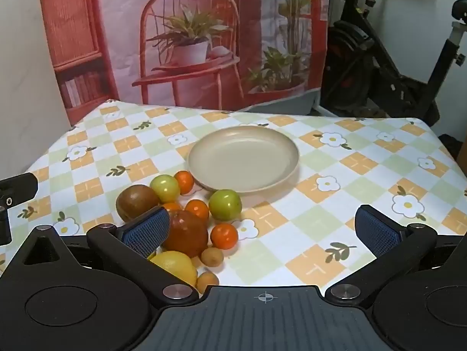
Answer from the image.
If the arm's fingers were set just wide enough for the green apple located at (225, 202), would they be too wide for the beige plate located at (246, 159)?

no

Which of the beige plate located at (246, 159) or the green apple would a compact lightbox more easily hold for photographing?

the green apple

